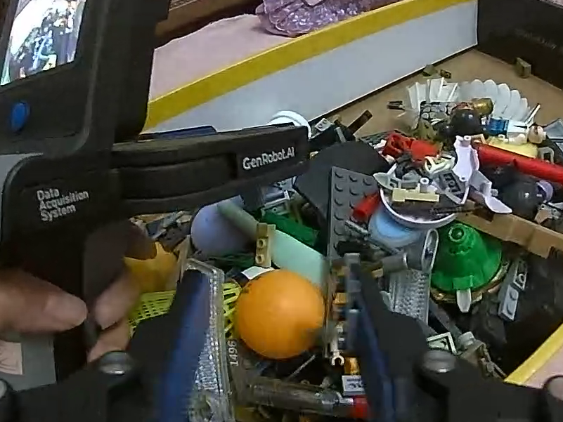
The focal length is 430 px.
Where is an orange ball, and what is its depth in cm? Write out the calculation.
Position in the image: (280, 314)
Edges: (235, 308), (323, 321)
Size in the image = sqrt((323 - 235)^2 + (321 - 308)^2) = 89 px
Real size: about 3.7 cm
Distance from the camera = focal length * real size / size in the image = 430 * 3.7 / 89 = 17.9 cm
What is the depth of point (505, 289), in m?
0.170
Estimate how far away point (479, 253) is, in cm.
18.0
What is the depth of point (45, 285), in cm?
11.0
